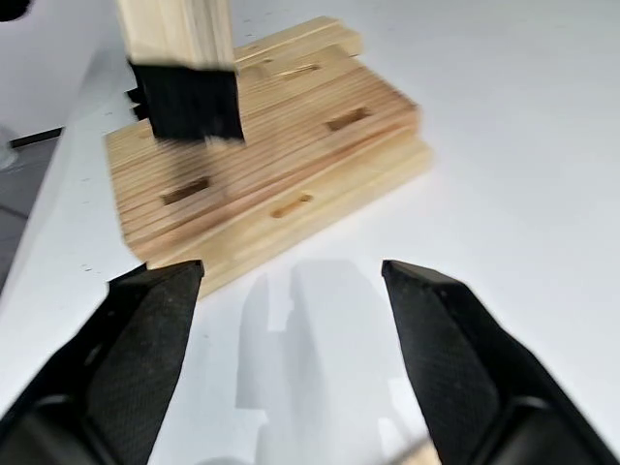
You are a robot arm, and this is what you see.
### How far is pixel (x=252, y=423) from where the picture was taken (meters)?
~0.154 meters

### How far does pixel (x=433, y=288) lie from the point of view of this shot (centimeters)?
~7.1 centimeters

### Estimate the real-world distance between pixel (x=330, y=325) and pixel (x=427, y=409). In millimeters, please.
~103 millimeters

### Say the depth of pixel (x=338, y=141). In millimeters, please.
~216 millimeters

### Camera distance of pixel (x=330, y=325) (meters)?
~0.175 meters

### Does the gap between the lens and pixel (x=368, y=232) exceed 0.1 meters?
yes

